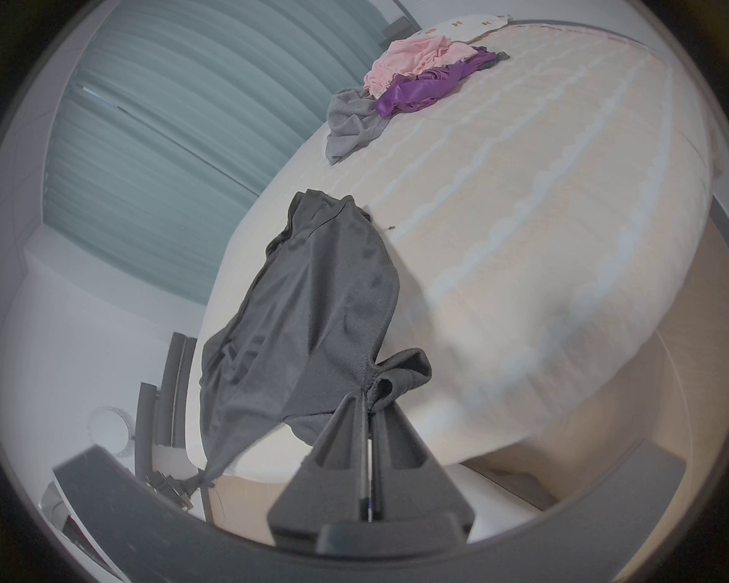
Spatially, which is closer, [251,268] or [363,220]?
[363,220]

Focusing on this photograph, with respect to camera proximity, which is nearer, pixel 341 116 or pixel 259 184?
pixel 341 116

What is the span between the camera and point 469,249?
13.8cm

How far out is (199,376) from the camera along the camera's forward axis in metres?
0.524

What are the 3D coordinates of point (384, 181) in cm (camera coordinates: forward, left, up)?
(24.4, -2.8, 14.9)

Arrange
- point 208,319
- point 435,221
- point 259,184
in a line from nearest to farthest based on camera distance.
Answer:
point 435,221, point 208,319, point 259,184

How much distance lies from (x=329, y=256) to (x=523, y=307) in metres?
0.190

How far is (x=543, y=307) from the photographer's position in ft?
0.304

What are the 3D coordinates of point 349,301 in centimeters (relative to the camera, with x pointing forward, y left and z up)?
(17.4, 1.3, -0.9)

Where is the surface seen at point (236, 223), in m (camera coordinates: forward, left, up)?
(1.535, 1.153, 0.617)

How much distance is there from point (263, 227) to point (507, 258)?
0.675 metres

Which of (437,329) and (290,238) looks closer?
(437,329)

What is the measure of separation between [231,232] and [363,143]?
1.773m

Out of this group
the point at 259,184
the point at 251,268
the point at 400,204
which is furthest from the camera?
the point at 259,184

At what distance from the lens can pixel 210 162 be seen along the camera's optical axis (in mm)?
1087

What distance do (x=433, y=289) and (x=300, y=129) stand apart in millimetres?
1648

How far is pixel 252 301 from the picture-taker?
36.8 cm

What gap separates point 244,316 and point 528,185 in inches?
19.15

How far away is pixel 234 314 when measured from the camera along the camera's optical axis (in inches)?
17.35

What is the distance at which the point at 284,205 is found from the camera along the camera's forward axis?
0.522 metres

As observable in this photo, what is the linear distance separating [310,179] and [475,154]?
435 millimetres

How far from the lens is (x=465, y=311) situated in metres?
0.125

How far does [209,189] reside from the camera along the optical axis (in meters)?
1.232
